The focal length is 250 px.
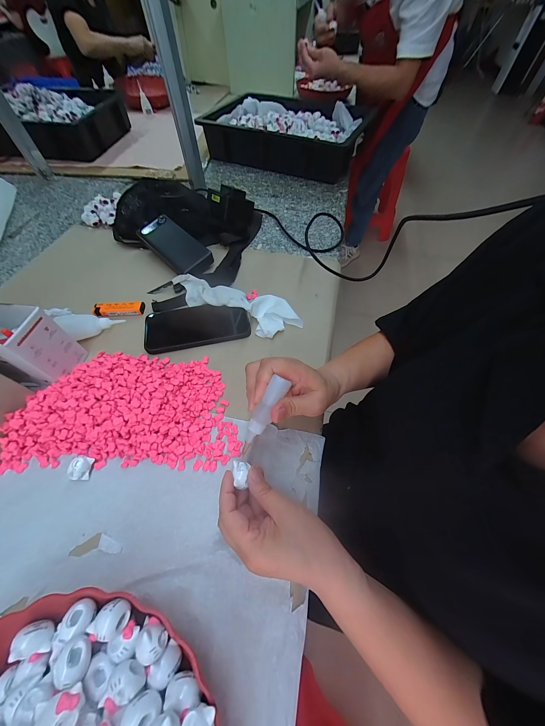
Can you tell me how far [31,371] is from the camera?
316mm

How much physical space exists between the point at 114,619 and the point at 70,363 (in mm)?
301

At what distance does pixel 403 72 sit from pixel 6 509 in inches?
53.33

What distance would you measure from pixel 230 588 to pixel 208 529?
0.053m

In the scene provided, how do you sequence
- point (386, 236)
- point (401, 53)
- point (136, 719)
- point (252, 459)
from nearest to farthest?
point (136, 719)
point (252, 459)
point (401, 53)
point (386, 236)

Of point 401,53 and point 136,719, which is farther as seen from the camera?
point 401,53

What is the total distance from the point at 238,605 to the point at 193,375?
25.5cm

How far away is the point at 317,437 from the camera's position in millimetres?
312

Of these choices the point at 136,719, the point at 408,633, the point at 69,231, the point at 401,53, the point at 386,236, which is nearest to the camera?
the point at 136,719

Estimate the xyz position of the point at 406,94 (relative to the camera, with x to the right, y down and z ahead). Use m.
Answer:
(0.459, -0.922, 0.850)

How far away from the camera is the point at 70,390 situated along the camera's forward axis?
305mm

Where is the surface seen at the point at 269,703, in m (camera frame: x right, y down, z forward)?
(-0.003, 0.270, 0.196)

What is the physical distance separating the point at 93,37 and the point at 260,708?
2548 millimetres

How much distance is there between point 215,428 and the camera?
32.1 centimetres

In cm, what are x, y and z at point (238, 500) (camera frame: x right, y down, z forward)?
(-3.5, 14.1, 25.4)

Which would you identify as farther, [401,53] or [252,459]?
[401,53]

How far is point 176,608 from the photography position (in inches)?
8.85

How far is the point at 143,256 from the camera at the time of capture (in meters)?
0.519

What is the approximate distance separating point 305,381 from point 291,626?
21.9 cm

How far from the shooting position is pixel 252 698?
7.80 inches

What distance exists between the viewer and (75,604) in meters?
0.205

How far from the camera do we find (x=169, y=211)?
50.5 centimetres
